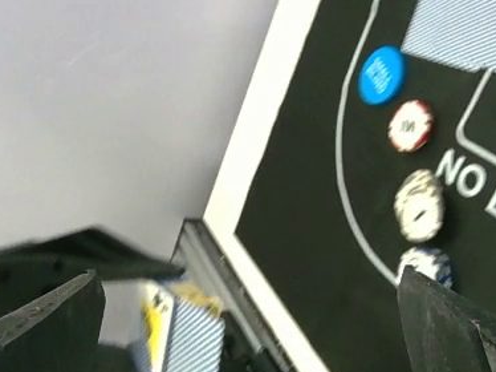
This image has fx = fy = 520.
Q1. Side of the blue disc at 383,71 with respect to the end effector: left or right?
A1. Right.

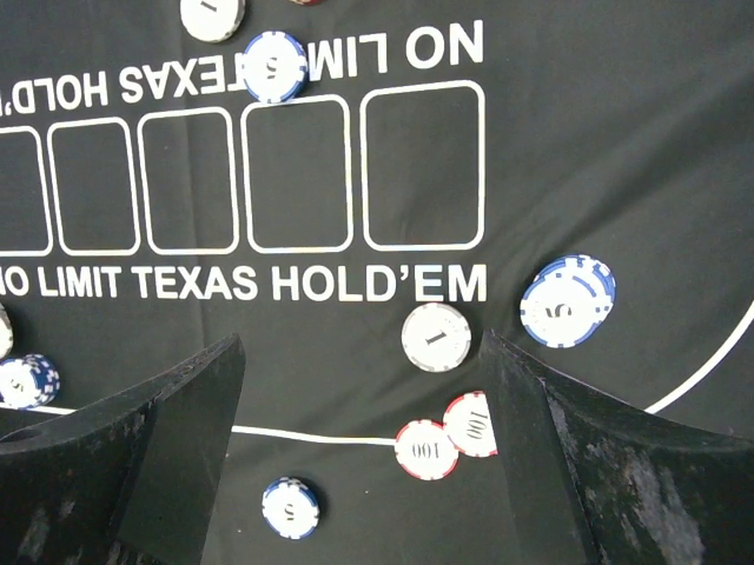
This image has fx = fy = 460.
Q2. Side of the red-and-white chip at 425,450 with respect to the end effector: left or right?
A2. Right.

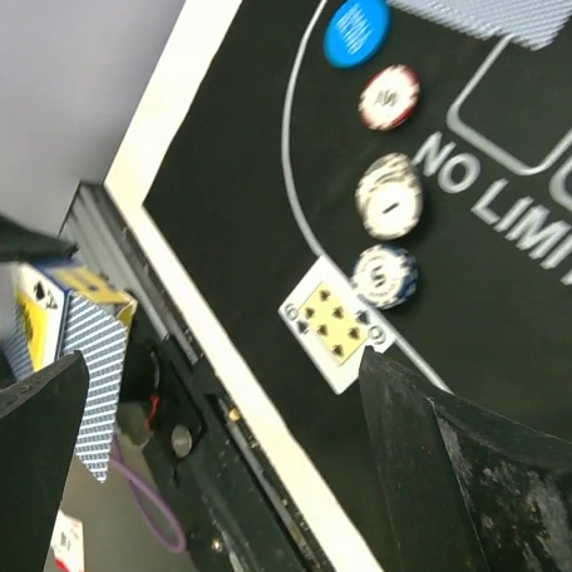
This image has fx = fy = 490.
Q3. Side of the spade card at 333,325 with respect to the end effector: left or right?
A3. Right.

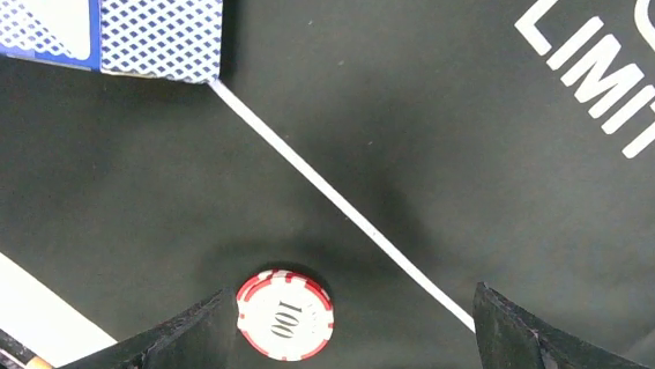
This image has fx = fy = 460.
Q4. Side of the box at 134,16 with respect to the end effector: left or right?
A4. Left.

